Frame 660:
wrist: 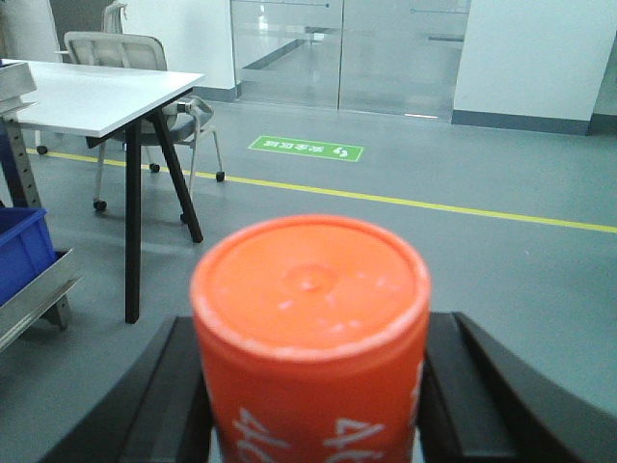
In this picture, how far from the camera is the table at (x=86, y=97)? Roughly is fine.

162 centimetres

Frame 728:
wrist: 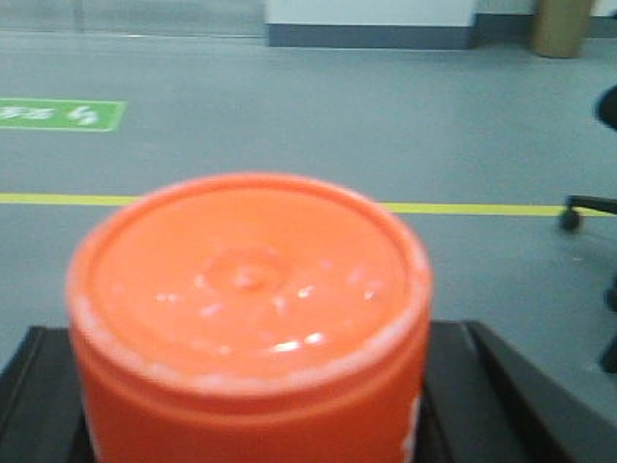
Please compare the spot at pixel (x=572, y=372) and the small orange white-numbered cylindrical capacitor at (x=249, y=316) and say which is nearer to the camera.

the small orange white-numbered cylindrical capacitor at (x=249, y=316)

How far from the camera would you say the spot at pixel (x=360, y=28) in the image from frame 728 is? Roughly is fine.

338 centimetres

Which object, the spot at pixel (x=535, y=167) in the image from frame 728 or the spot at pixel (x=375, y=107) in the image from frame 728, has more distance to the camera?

the spot at pixel (x=375, y=107) in the image from frame 728

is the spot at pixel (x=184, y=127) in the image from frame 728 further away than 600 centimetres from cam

no

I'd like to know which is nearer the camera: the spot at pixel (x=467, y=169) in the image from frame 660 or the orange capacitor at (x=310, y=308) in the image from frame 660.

the orange capacitor at (x=310, y=308) in the image from frame 660

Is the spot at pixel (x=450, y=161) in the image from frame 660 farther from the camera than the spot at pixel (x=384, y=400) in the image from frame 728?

yes

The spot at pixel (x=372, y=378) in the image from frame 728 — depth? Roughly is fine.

8 centimetres

